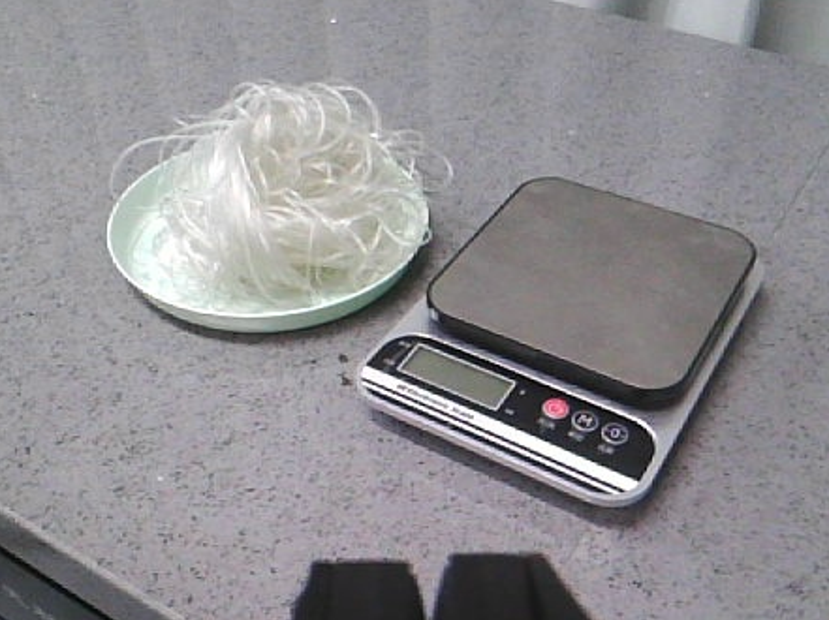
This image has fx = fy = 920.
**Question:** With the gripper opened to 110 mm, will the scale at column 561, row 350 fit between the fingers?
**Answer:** Nope

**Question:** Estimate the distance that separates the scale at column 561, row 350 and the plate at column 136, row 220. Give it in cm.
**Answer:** 27.1 cm

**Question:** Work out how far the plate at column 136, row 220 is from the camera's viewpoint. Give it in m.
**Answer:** 0.549 m

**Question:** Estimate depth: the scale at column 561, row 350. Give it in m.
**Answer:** 0.434 m

